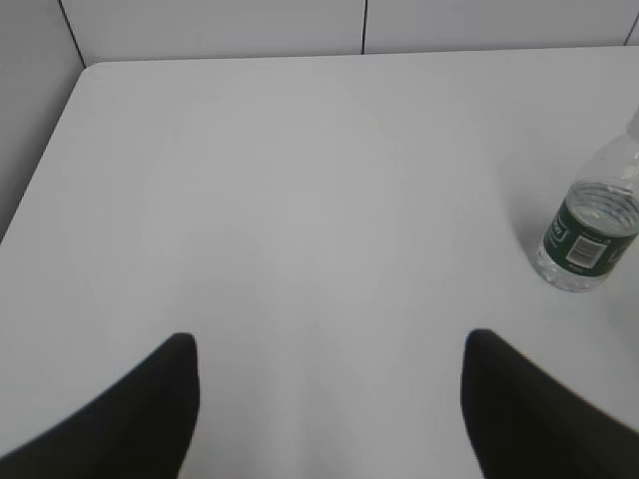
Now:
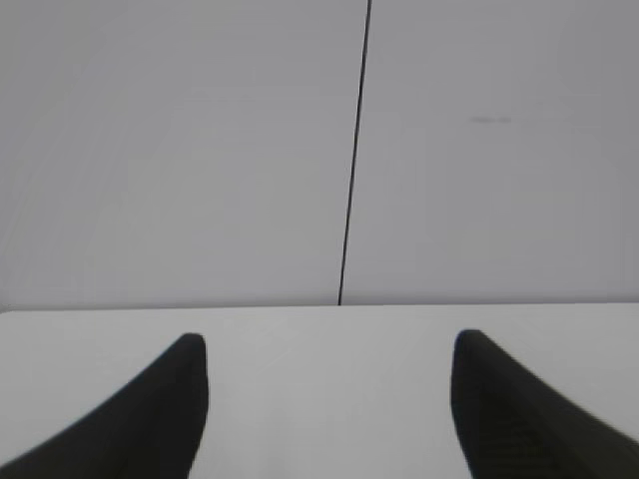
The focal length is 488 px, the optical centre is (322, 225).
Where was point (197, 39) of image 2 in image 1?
out of view
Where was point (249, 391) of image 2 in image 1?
[425, 128]
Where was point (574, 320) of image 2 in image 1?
out of view
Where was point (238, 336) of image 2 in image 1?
[416, 96]
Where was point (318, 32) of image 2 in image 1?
out of view
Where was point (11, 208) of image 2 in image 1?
out of view
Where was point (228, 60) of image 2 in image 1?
out of view
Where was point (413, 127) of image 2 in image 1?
out of view
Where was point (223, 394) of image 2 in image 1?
[406, 127]
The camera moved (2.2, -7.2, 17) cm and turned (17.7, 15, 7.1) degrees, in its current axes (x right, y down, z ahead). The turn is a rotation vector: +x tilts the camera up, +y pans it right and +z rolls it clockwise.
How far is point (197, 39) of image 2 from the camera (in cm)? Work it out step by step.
Same point in image 1: out of view, so can't triangulate
Estimated depth ≈ 44.0 cm
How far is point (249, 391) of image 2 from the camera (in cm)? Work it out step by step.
Same point in image 1: (425, 128)
Lens distortion: small
Without the rotation = (425, 128) rotated by (-17.7, -15, -7.1) degrees = (291, 277)
Parallax in y = 277 − 391 = -114 px
Pixels from centre = 277 − 225 = 52 px
Depth = (focal length × move down − pixels from centre × move ahead) ÷ parallax = (488 × (-7.2) − 52 × 17) ÷ (-114) = (-3513.6 − 884) ÷ (-114) = -4397.6 ÷ (-114) = 38.6 cm
